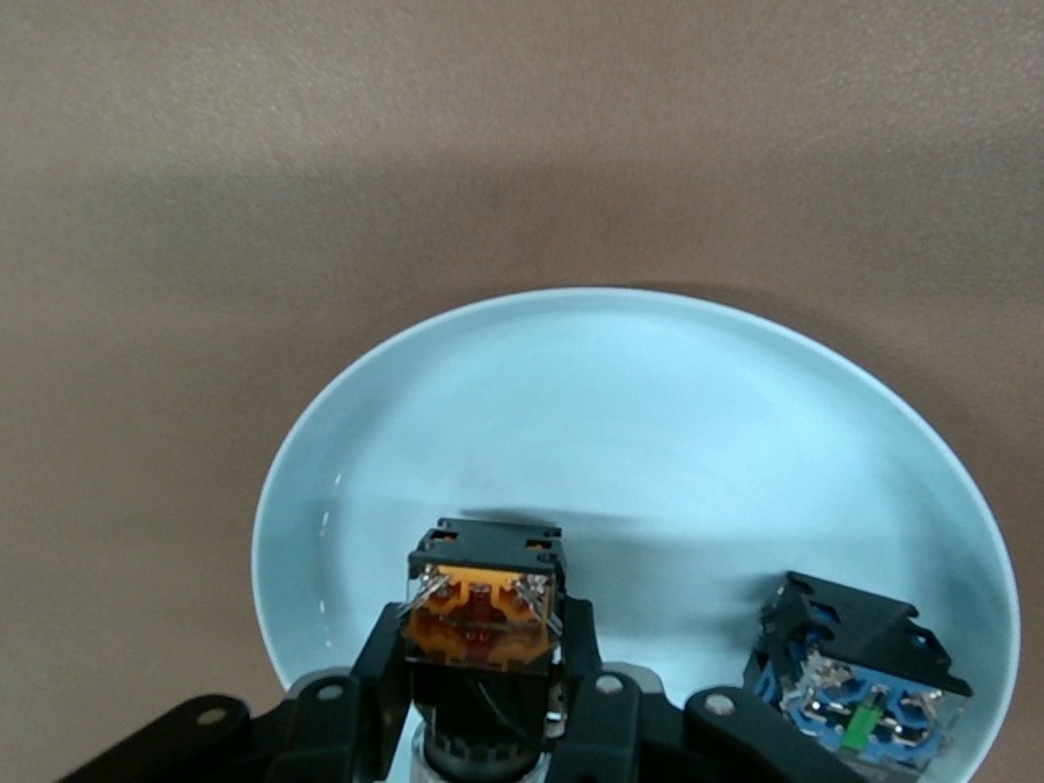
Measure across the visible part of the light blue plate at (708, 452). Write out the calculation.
Physical size: about 16.4 cm
Opposite edges: (275, 458), (1011, 570)
Apparent size = sqrt((1011 - 275)^2 + (570 - 458)^2) = 744 px
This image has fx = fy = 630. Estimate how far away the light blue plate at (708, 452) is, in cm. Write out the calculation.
Distance = focal length * physical size / apparent size = 630 * 16.4 / 744 = 13.9 cm
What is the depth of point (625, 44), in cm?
12.6
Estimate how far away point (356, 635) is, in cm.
18.9
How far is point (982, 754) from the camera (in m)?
0.145
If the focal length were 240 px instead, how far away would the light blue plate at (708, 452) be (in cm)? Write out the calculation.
Distance = focal length * physical size / apparent size = 240 * 16.4 / 744 = 5.3 cm
